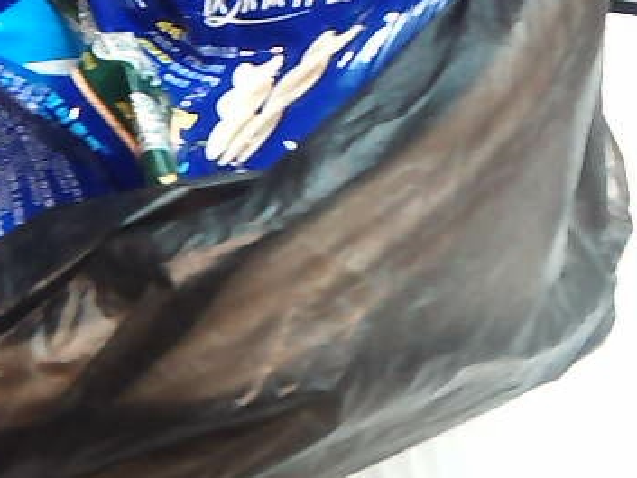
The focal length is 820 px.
The camera is separated from the point at (334,413) by 13.9 cm.
The camera is separated from the point at (300,320) by 13.3 cm.
The camera is separated from the point at (441,329) by 14.7 cm.
The camera is separated from the point at (56,38) by 21.5 cm.
The camera is separated from the point at (360,289) by 13.7 cm.
